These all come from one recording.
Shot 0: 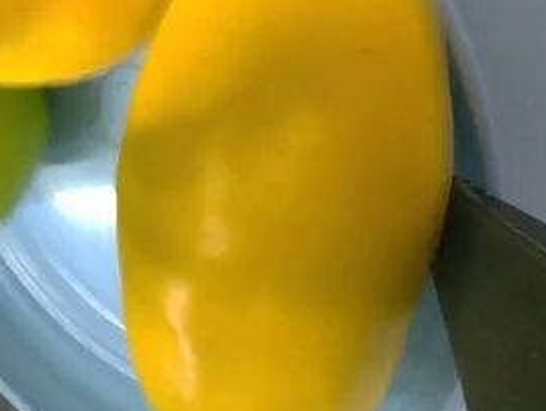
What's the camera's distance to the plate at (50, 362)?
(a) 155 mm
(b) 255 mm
b
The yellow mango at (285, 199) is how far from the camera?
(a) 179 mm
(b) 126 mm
b
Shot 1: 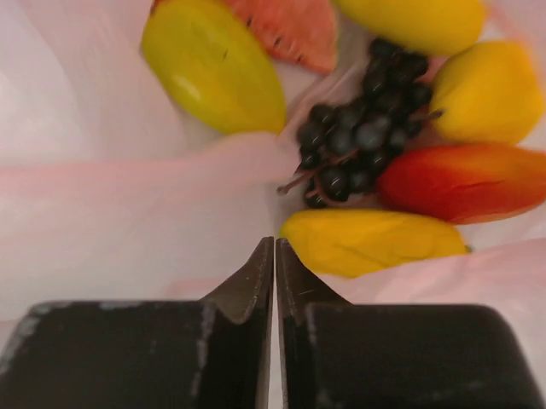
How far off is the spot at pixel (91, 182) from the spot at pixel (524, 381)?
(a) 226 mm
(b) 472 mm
a
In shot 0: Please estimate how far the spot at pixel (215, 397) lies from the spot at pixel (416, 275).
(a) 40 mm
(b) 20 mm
a
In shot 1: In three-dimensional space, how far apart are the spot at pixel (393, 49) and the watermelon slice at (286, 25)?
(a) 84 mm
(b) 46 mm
a
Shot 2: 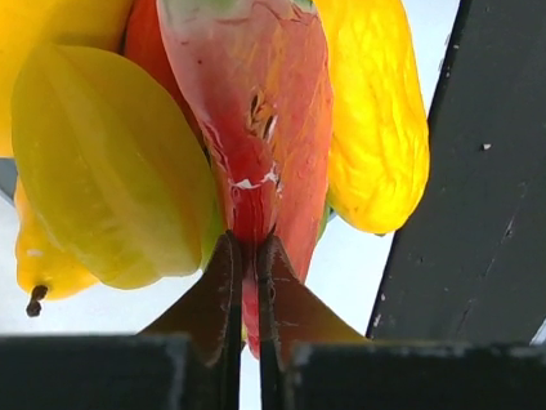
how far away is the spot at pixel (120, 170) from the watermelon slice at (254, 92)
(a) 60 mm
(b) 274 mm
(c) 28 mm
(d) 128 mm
a
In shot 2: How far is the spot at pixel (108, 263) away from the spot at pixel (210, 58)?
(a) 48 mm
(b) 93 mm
b
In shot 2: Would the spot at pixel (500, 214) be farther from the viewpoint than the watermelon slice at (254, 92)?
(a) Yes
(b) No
a
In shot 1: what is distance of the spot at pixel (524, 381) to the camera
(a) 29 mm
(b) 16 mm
a
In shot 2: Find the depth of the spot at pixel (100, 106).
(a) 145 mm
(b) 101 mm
a
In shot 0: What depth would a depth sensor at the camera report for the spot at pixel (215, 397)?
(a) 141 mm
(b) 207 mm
a
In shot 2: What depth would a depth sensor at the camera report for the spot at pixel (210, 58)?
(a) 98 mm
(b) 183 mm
a
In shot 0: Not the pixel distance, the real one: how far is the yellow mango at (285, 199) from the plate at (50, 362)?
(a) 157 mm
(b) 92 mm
a
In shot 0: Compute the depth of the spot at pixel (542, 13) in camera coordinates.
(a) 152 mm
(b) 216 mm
a
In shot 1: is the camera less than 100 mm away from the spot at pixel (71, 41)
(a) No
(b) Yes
a
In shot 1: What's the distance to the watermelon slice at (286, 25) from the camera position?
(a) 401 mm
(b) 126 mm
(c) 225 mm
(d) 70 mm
c
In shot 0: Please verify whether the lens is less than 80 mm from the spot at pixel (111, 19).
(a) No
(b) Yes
a
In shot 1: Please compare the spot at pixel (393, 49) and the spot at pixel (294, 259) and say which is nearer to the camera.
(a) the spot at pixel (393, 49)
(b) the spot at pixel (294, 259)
b
